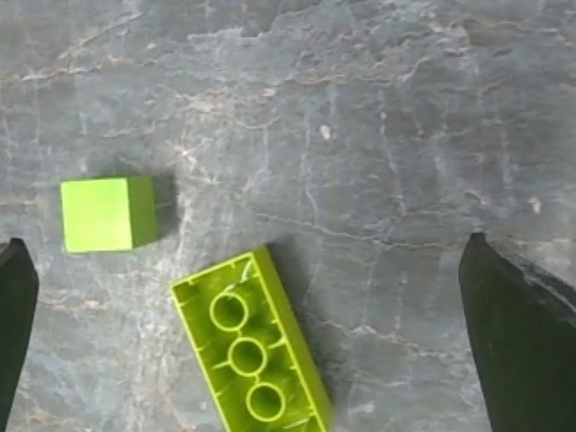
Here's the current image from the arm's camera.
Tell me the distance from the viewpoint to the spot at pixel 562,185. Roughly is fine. Somewhere near 10 in.
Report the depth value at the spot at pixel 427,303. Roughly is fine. I'd estimate 10 in.
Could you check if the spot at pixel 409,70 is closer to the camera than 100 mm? no
